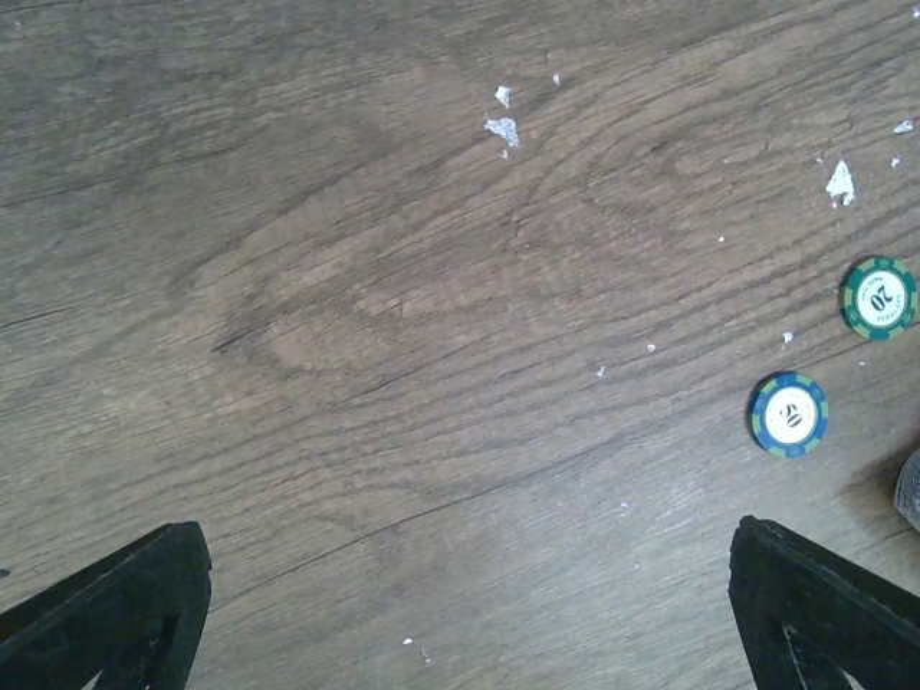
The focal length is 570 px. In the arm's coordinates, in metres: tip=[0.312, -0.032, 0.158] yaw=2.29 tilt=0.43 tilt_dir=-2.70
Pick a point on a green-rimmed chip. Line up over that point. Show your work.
Green-rimmed chip: at (879, 298)
Where the gripper would land: (426, 424)
Offset right in the image ≈ 0.217 m
Offset up in the image ≈ 0.053 m
Image right, in the arm's axes = (cos(yaw), sin(yaw)) = (cos(2.29), sin(2.29)) = (-0.659, 0.752)
Image up, in the arm's axes = (-sin(yaw), cos(yaw)) = (-0.752, -0.659)
Move = offset right × image right + offset up × image up = 0.217 × (-0.659, 0.752) + 0.053 × (-0.752, -0.659) = (-0.183, 0.128) m
Goal = tip + move = (0.312, -0.032) + (-0.183, 0.128) = (0.129, 0.096) m
Length of the move = √((-0.183)² + 0.128²) = 0.223 m
Lined up to begin with (within 0.02 m)? 0.223 ≥ 0.02, so no
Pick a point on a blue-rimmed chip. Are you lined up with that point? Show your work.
Blue-rimmed chip: at (788, 414)
Where the gripper would land: (426, 424)
Offset right in the image ≈ 0.170 m
Offset up in the image ≈ -0.001 m
Image right, in the arm's axes = (cos(yaw), sin(yaw)) = (cos(2.29), sin(2.29)) = (-0.659, 0.752)
Image up, in the arm's axes = (-sin(yaw), cos(yaw)) = (-0.752, -0.659)
Move = offset right × image right + offset up × image up = 0.170 × (-0.659, 0.752) + (-0.001) × (-0.752, -0.659) = (-0.111, 0.128) m
Goal = tip + move = (0.312, -0.032) + (-0.111, 0.128) = (0.201, 0.096) m
Length of the move = √((-0.111)² + 0.128²) = 0.169 m
Lined up (within 0.02 m)? 0.169 ≥ 0.02, so no
